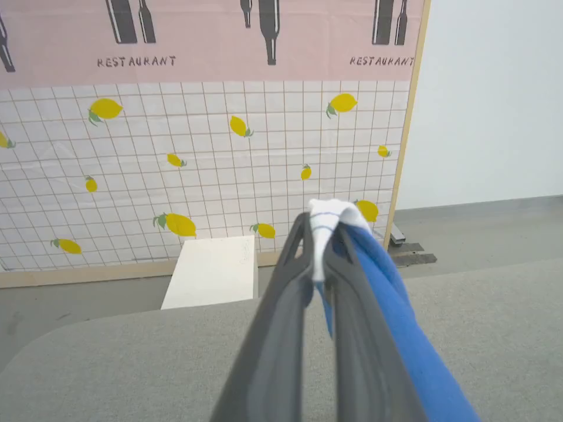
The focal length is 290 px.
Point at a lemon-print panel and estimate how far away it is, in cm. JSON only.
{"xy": [166, 164], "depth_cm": 76.5}
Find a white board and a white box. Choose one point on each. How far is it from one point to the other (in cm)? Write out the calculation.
White board: pixel (517, 99), depth: about 103.8 cm
White box: pixel (213, 273), depth: about 78.7 cm
Offset across the image: about 119.4 cm
Depth offset = 103.8 - 78.7 = 25.1 cm
Straight-line distance = sqrt(offset across the image^2 + depth offset^2) = sqrt(119.4^2 + 25.1^2) = 122.0 cm
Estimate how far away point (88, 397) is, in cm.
30.8
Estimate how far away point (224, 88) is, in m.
0.69
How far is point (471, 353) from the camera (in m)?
0.35
